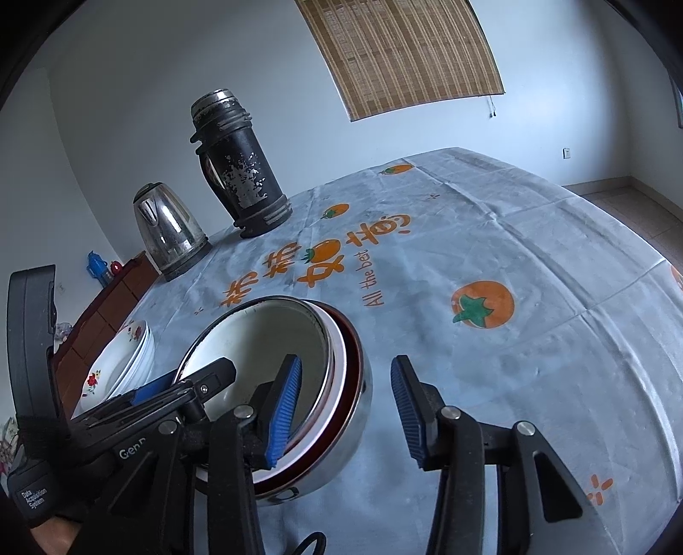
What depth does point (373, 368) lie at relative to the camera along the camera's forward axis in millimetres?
182

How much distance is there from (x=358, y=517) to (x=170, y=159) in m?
2.246

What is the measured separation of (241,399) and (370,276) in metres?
0.175

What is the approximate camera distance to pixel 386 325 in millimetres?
210

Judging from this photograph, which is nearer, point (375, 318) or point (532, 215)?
point (375, 318)

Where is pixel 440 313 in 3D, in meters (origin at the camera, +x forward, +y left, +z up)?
(0.197, -0.076, -0.015)

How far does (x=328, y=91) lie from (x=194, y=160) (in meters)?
1.072

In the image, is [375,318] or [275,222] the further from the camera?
[275,222]

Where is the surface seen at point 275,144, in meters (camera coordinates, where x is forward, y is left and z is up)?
(1.519, 0.462, 1.006)

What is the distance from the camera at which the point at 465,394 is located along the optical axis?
14.0 centimetres

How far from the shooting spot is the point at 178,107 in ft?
4.091

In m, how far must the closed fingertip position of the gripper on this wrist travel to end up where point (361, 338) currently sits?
0.081

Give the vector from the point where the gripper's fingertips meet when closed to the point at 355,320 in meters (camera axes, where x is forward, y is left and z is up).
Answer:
(0.098, -0.009, 0.013)

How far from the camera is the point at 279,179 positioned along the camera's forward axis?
1.670m

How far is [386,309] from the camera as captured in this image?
22.5 cm

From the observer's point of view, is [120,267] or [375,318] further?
[120,267]

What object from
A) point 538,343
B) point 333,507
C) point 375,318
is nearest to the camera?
point 333,507

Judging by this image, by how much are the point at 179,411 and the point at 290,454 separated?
54 mm

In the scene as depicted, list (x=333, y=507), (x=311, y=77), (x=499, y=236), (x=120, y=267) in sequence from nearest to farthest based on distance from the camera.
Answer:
(x=333, y=507)
(x=499, y=236)
(x=311, y=77)
(x=120, y=267)

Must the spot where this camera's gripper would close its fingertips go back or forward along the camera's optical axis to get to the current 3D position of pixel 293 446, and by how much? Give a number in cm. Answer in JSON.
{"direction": "back", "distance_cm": 4.3}

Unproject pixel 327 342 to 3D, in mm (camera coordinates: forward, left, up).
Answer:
(116, 7, -22)

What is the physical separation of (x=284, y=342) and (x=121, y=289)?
2376 millimetres

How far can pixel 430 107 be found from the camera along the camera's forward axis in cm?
136.6

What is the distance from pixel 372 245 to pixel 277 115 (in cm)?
161.7

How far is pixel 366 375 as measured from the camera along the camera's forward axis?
11.0 cm

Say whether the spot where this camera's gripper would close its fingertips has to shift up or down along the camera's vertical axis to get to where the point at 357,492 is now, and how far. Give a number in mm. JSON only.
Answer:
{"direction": "down", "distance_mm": 74}

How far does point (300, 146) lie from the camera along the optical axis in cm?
153.8
